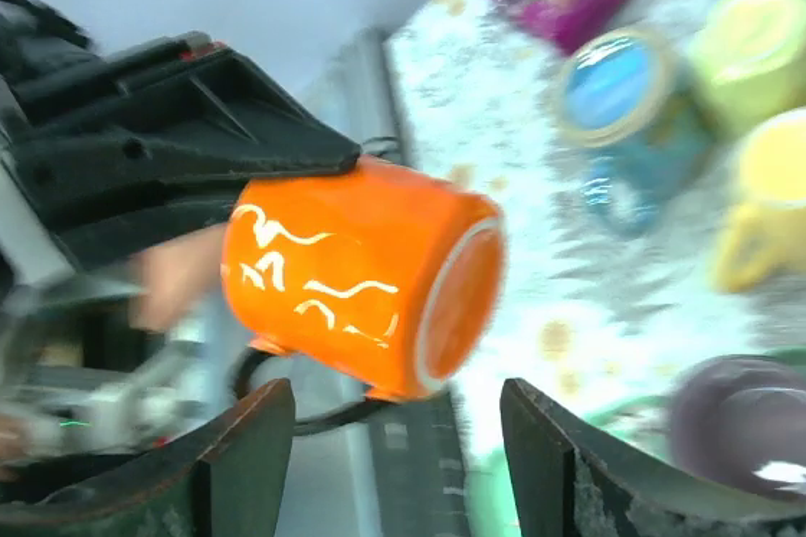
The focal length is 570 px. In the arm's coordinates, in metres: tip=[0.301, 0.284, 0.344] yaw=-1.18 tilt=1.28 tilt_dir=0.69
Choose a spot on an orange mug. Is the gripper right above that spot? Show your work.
Orange mug: pixel (367, 271)
Spot straight below the gripper: (740, 445)
Error right in the image ≈ -0.020 m
Error up in the image ≈ 0.043 m
Image right, in the arm's axes = (cos(yaw), sin(yaw)) = (cos(-1.18), sin(-1.18)) = (0.381, -0.925)
Image up, in the arm's axes = (-sin(yaw), cos(yaw)) = (0.925, 0.381)
Move = error right × image right + error up × image up = -0.020 × (0.381, -0.925) + 0.043 × (0.925, 0.381) = (0.032, 0.035) m
New position = tip + move = (0.301, 0.284) + (0.032, 0.035) = (0.333, 0.319) m
Distance to move = √(0.032² + 0.035²) = 0.047 m
Lined up (within 0.02 m)? 0.047 ≥ 0.02, so no
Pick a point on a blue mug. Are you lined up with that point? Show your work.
Blue mug: pixel (629, 113)
Spot straight below the gripper: (740, 445)
Error right in the image ≈ -0.002 m
Error up in the image ≈ 0.202 m
Image right, in the arm's axes = (cos(yaw), sin(yaw)) = (cos(-1.18), sin(-1.18)) = (0.381, -0.925)
Image up, in the arm's axes = (-sin(yaw), cos(yaw)) = (0.925, 0.381)
Move = error right × image right + error up × image up = -0.002 × (0.381, -0.925) + 0.202 × (0.925, 0.381) = (0.186, 0.079) m
New position = tip + move = (0.301, 0.284) + (0.186, 0.079) = (0.487, 0.363) m
Distance to move = √(0.186² + 0.079²) = 0.202 m
Lined up (within 0.02 m)? 0.202 ≥ 0.02, so no
